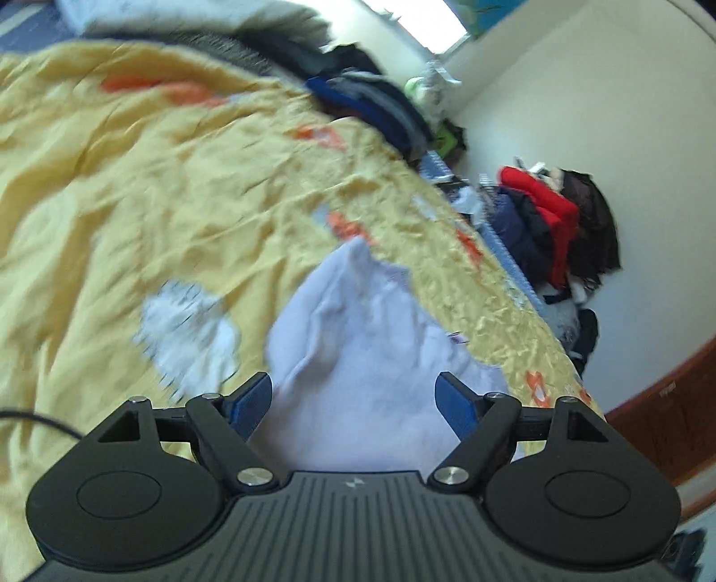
Is the spot at x=495, y=33 more distant from the camera than 390 centimetres? Answer in JSON. -> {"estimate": false}
So how far away from us is the spot at x=469, y=125 in this picture (cm)? No need to be exact. Answer in JSON. -> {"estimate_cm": 236}
Can you tell me whether the spot at x=443, y=91 or the spot at x=541, y=205 is closer to the camera? Answer in JSON. -> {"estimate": "spot at x=541, y=205"}
Need depth of the spot at x=585, y=110 from the camera. In cm, please. No need to be exact. Answer in JSON. -> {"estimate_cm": 170}
Which one is more in the foreground, the spot at x=597, y=192 or the spot at x=567, y=367? Answer in JSON. -> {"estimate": "spot at x=567, y=367"}
I want to know how far the spot at x=495, y=33 is from the spot at x=443, y=91. In cm, please. No need to be exact. Answer in JSON. -> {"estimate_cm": 84}
how far the spot at x=469, y=125 from the spot at x=597, y=192
In cm, please. No need to be exact. Answer in JSON. -> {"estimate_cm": 125}
